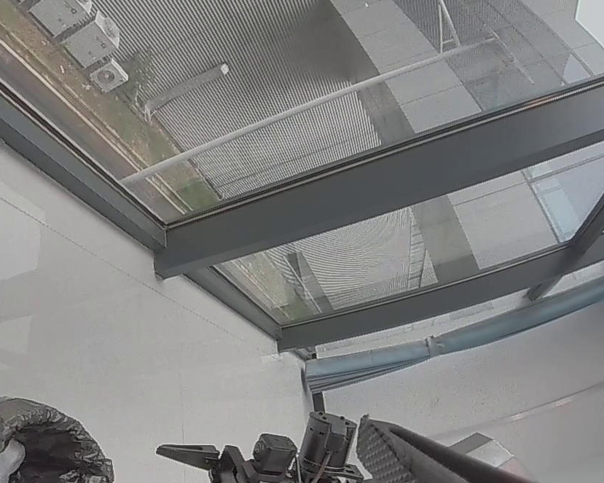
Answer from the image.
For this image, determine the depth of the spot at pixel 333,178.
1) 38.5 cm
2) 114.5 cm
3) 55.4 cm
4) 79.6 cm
2
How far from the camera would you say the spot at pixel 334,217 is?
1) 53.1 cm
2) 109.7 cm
2
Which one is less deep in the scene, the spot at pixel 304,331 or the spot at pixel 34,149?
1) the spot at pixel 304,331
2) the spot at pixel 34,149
2
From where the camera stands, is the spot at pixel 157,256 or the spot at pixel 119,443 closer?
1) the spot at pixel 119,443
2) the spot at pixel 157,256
1
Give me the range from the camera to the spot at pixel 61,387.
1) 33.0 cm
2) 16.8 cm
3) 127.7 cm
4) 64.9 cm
4
